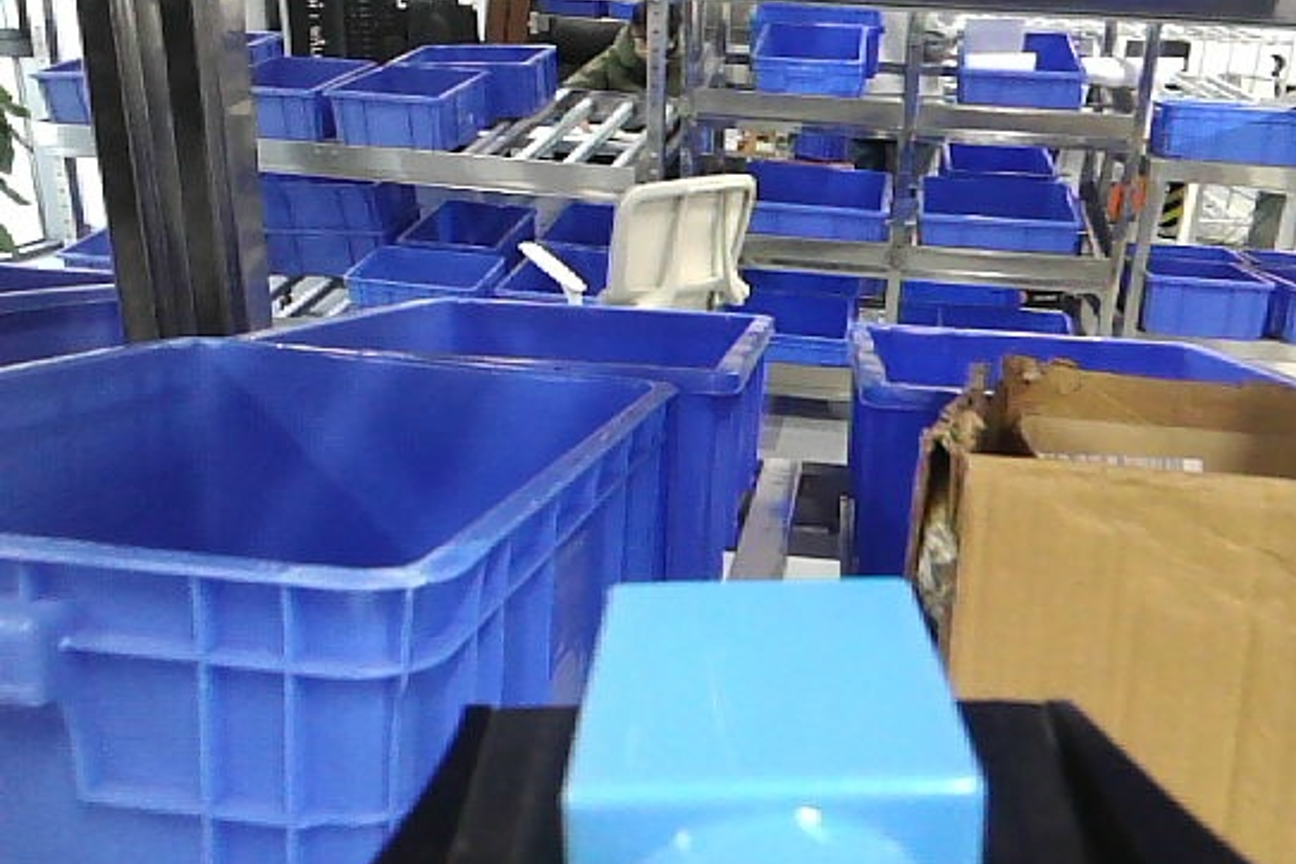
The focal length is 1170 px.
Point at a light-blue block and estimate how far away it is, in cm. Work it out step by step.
Location: (776, 793)
Endpoints: (566, 833), (982, 829)
Size in the image = sqrt((982 - 566)**2 + (833 - 829)**2) = 416 px
Real size ~ 3.1 cm
Depth = focal length * real size / size in the image = 1170 * 3.1 / 416 = 8.7 cm
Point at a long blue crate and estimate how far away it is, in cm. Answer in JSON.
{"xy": [256, 605], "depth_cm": 33.1}
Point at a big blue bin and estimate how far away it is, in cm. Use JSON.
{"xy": [559, 335], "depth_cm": 116.4}
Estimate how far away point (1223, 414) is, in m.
0.689
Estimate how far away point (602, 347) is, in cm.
116.1
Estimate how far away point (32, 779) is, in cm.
36.1
